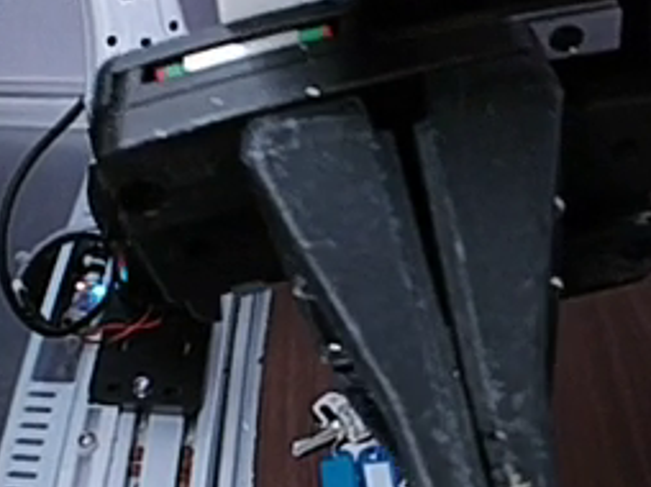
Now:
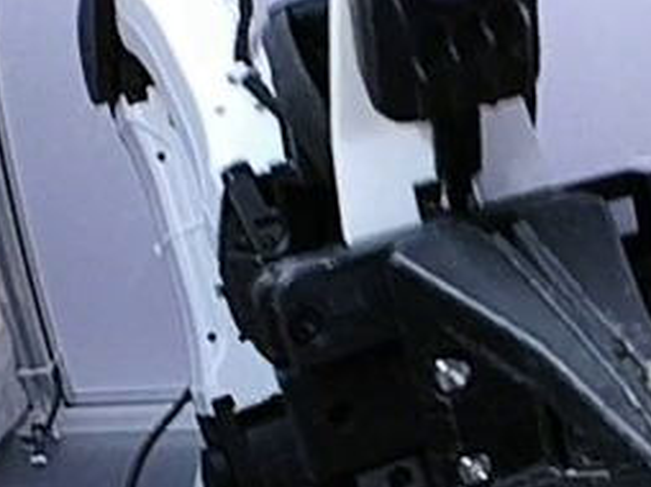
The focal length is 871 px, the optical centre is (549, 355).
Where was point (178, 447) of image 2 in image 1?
[67, 150]
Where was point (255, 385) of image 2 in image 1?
hidden
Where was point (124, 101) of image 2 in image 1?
out of view
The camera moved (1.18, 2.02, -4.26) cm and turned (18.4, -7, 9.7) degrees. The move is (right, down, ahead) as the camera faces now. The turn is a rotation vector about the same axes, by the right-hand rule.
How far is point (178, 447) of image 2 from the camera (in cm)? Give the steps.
Match in image 1: (67, 150)
Lens distortion: too large to triangulate
Estimated depth ≈ 68.2 cm
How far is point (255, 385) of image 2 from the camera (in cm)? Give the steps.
Match in image 1: hidden, so can't triangulate
Estimated depth ≈ 47.4 cm
